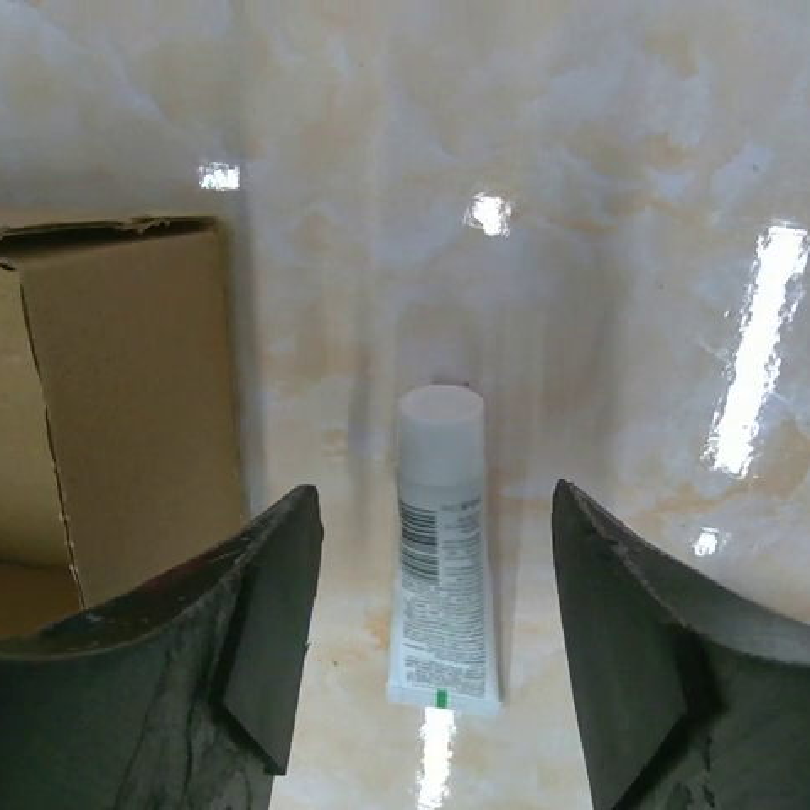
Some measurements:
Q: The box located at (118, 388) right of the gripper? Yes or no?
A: no
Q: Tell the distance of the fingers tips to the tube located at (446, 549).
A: 1.8 cm
